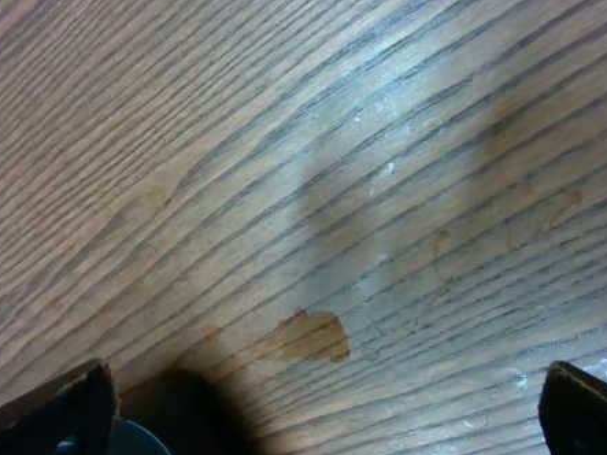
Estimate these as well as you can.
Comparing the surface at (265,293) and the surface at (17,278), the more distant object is the surface at (17,278).
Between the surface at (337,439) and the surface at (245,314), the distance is 69 millimeters.
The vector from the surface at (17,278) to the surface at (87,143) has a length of 87 millimeters.
